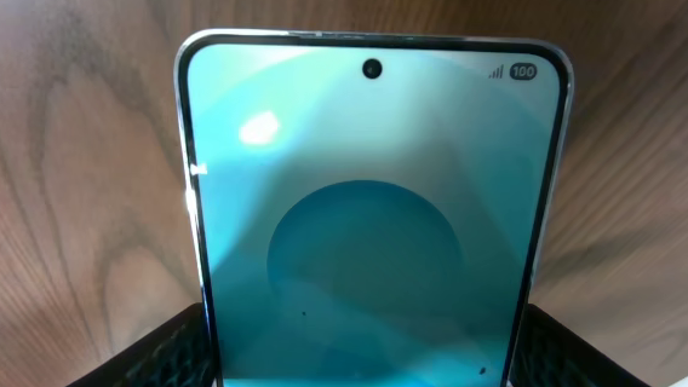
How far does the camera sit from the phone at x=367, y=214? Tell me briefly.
About 3.1 inches from the camera.
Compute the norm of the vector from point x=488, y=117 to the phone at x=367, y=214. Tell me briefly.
Estimated: 1.1 inches.
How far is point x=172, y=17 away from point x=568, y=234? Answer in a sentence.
My estimate is 9.8 inches.
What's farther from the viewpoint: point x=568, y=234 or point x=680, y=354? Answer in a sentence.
Point x=680, y=354 is further away.
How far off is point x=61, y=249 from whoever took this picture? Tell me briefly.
Estimated at 9.1 inches.
